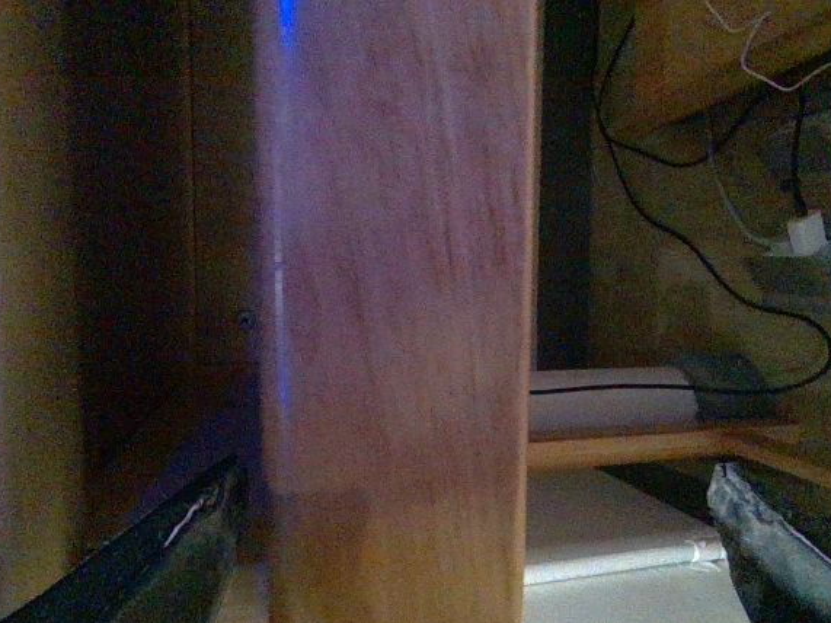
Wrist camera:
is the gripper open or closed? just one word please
open
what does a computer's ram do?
it temporarily holds the data and programs the computer is using so it can get to them quickly.
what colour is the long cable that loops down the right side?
the long cable on the right is black.
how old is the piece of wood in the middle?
can't tell from a photo
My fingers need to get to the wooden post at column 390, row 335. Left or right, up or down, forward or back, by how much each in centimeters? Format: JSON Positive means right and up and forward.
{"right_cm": -1.4, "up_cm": 2.9, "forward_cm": 0.0}
